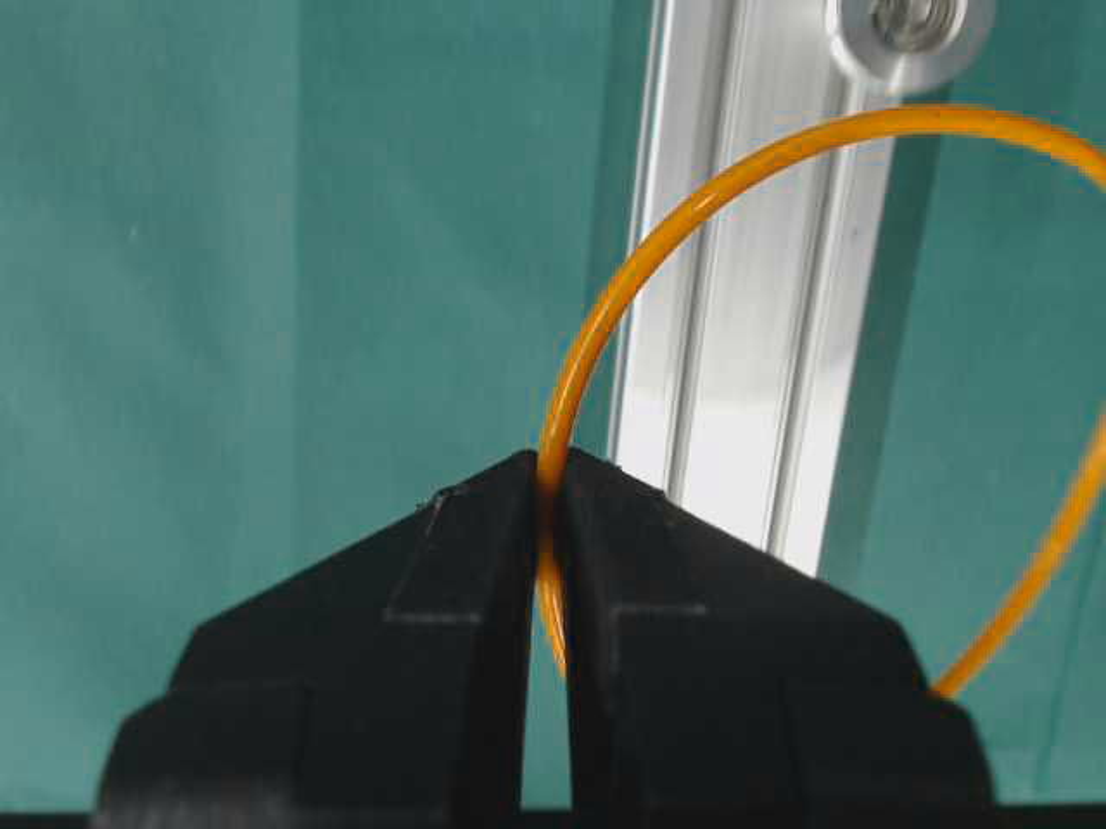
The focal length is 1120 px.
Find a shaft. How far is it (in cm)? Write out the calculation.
Pixel: (908, 26)
Edge pixels: (830, 49), (980, 49)
Apparent size = 980 - 830 = 150 px
True size ≈ 3.0 cm
Distance from the camera = focal length * true size / apparent size = 1120 * 3.0 / 150 = 22.4 cm
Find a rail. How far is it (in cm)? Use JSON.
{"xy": [761, 346], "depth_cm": 29.2}
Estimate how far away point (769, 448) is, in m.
0.306
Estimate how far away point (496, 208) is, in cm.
30.2
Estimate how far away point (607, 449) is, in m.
0.319
